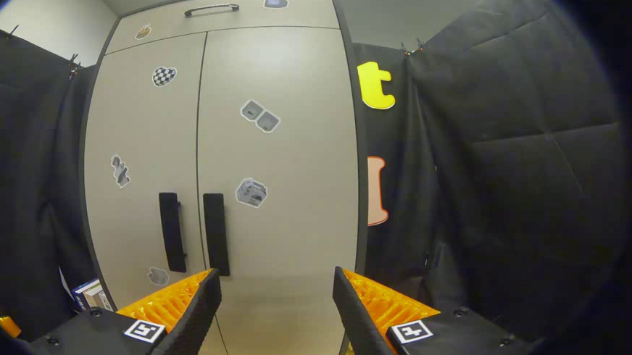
Prompt: Estimate depth: the surface at x=100, y=182. Measure in cm.
Response: About 27.8 cm.

Prompt: Estimate depth: the surface at x=210, y=169. Measure in cm.
Response: About 31.7 cm.

Prompt: Estimate depth: the surface at x=161, y=295. Measure in cm.
Response: About 8.8 cm.

Prompt: Estimate depth: the surface at x=370, y=113. Measure in cm.
Response: About 95.5 cm.

Prompt: Estimate depth: the surface at x=151, y=35. Measure in cm.
Response: About 28.8 cm.

Prompt: Estimate depth: the surface at x=345, y=191. Measure in cm.
Response: About 35.0 cm.

Prompt: Not the pixel distance, the real one: how far is the surface at x=370, y=113 from the surface at x=161, y=295 (cm)?
Response: About 100.2 cm.

Prompt: Report the depth value at the surface at x=392, y=56. Measure in cm.
Response: About 102.2 cm.

